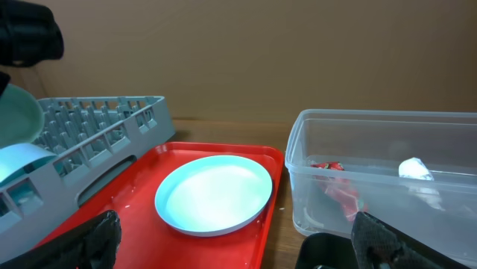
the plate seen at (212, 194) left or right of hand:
Left
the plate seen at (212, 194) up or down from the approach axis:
Down
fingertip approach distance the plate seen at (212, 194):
0.25 m
